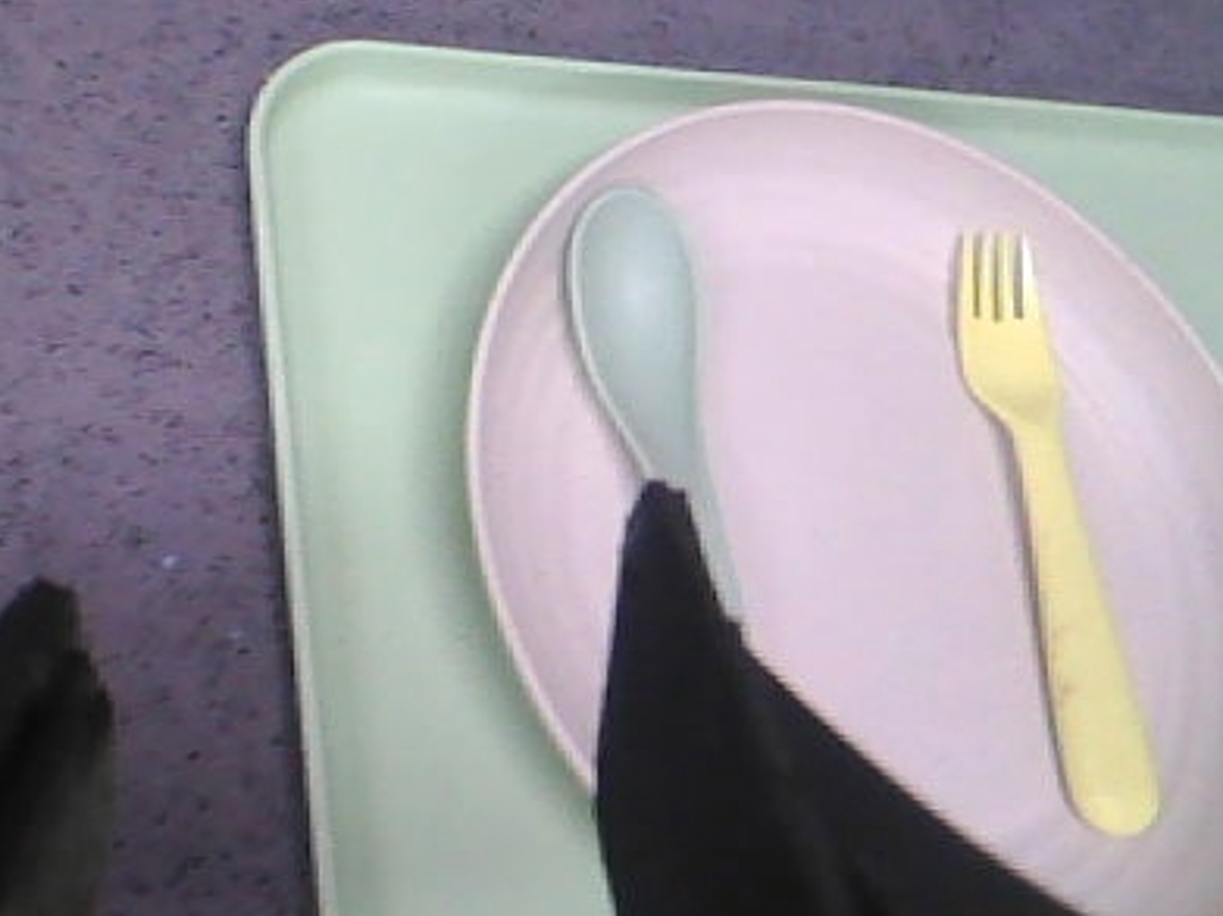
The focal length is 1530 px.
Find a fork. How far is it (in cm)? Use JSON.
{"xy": [1002, 329], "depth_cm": 42.2}
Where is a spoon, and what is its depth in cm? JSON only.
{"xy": [633, 298], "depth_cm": 38.9}
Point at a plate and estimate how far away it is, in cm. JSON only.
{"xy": [864, 473], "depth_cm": 39.8}
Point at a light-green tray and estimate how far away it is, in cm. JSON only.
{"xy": [405, 161], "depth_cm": 39.2}
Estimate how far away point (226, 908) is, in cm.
31.1
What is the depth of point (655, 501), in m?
0.13
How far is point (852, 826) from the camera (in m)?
0.09
